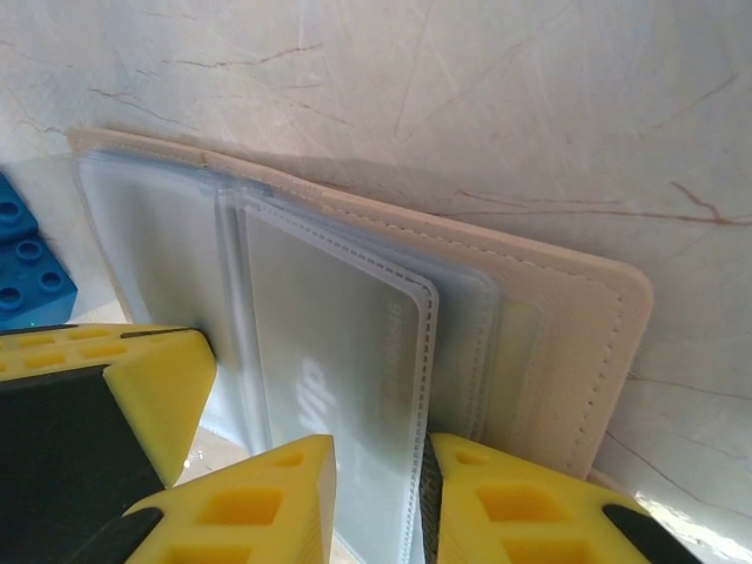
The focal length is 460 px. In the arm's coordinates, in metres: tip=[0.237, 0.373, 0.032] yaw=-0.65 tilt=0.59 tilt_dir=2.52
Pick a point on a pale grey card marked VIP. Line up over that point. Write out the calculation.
Pale grey card marked VIP: at (329, 376)
Going straight down, the gripper lands at: (404, 425)
Offset right in the picture ≈ -0.022 m
Offset up in the picture ≈ 0.004 m
Picture right, in the arm's axes = (cos(yaw), sin(yaw)) = (cos(-0.65), sin(-0.65)) = (0.796, -0.605)
Picture up, in the arm's axes = (-sin(yaw), cos(yaw)) = (0.605, 0.796)
Move = offset right × picture right + offset up × picture up = -0.022 × (0.796, -0.605) + 0.004 × (0.605, 0.796) = (-0.015, 0.016) m
Goal = tip + move = (0.237, 0.373) + (-0.015, 0.016) = (0.222, 0.389) m
Distance to move = √((-0.015)² + 0.016²) = 0.022 m
Lined up before the move (within 0.02 m)? 0.022 ≥ 0.02, so no
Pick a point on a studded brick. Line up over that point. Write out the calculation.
Studded brick: at (29, 264)
Going straight down, the gripper lands at: (404, 425)
Offset right in the picture ≈ -0.187 m
Offset up in the picture ≈ -0.007 m, ignoring height (the point only appears above the landing spot because of the viewpoint)
Picture right, in the arm's axes = (cos(yaw), sin(yaw)) = (cos(-0.65), sin(-0.65)) = (0.796, -0.605)
Picture up, in the arm's axes = (-sin(yaw), cos(yaw)) = (0.605, 0.796)
Move = offset right × picture right + offset up × picture up = -0.187 × (0.796, -0.605) + (-0.007) × (0.605, 0.796) = (-0.153, 0.108) m
Goal = tip + move = (0.237, 0.373) + (-0.153, 0.108) = (0.084, 0.481) m
Distance to move = √((-0.153)² + 0.108²) = 0.187 m
Lined up before the move (within 0.02 m)? 0.187 ≥ 0.02, so no
